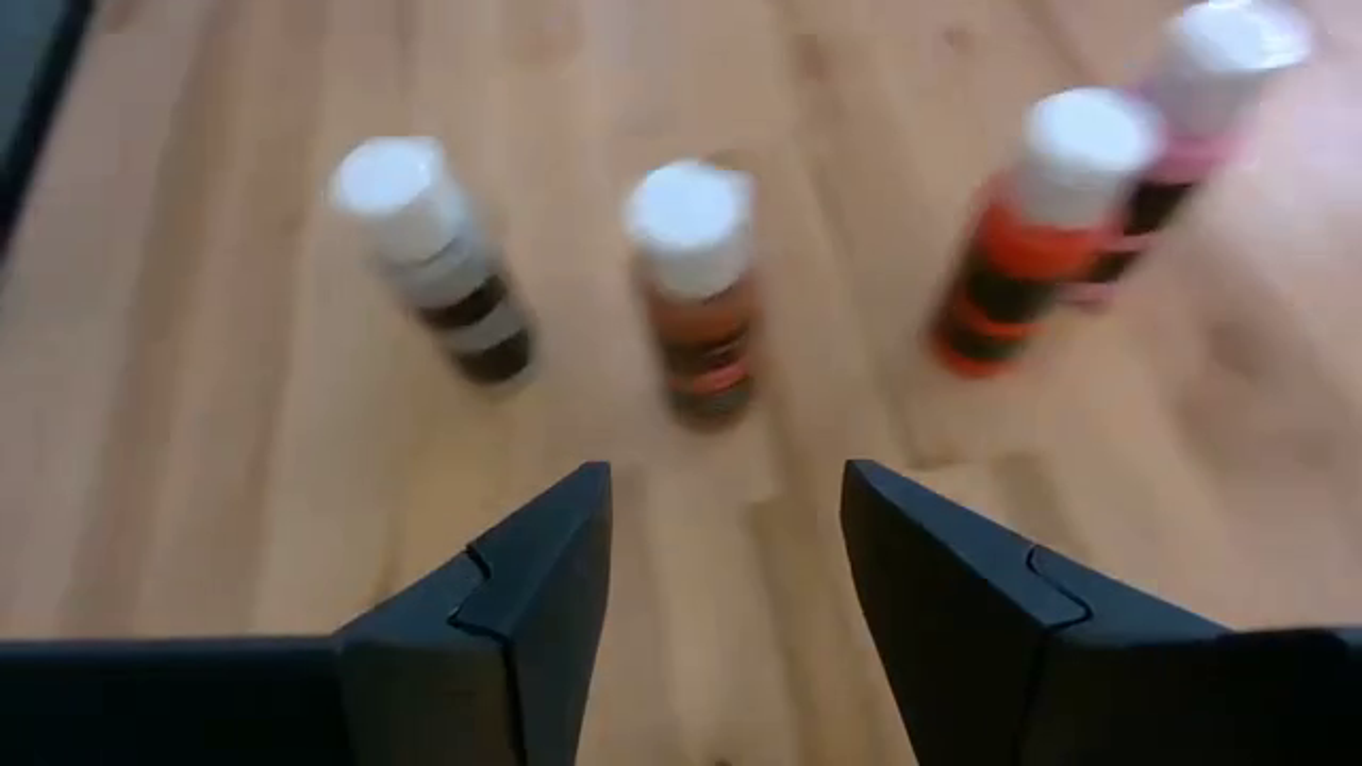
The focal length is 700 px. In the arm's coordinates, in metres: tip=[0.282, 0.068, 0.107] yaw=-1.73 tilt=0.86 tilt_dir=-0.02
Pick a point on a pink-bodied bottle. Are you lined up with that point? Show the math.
Pink-bodied bottle: pixel (1237, 43)
Spot straight below the gripper: (770, 615)
Error right in the picture ≈ 0.122 m
Error up in the picture ≈ 0.114 m
Picture right, in the arm's axes = (cos(yaw), sin(yaw)) = (cos(-1.73), sin(-1.73)) = (-0.159, -0.987)
Picture up, in the arm's axes = (-sin(yaw), cos(yaw)) = (0.987, -0.159)
Move = error right × picture right + error up × picture up = 0.122 × (-0.159, -0.987) + 0.114 × (0.987, -0.159) = (0.093, -0.139) m
Goal = tip + move = (0.282, 0.068) + (0.093, -0.139) = (0.375, -0.071) m
Length of the move = √(0.093² + (-0.139)²) = 0.167 m
Lined up (within 0.02 m)? 0.167 ≥ 0.02, so no
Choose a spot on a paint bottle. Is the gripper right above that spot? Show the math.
Paint bottle: pixel (399, 194)
Spot straight below the gripper: (770, 615)
Error right in the picture ≈ -0.085 m
Error up in the picture ≈ 0.087 m
Picture right, in the arm's axes = (cos(yaw), sin(yaw)) = (cos(-1.73), sin(-1.73)) = (-0.159, -0.987)
Picture up, in the arm's axes = (-sin(yaw), cos(yaw)) = (0.987, -0.159)
Move = error right × picture right + error up × picture up = -0.085 × (-0.159, -0.987) + 0.087 × (0.987, -0.159) = (0.099, 0.070) m
Goal = tip + move = (0.282, 0.068) + (0.099, 0.070) = (0.381, 0.138) m
Length of the move = √(0.099² + 0.070²) = 0.121 m
Lined up (within 0.02 m)? 0.121 ≥ 0.02, so no
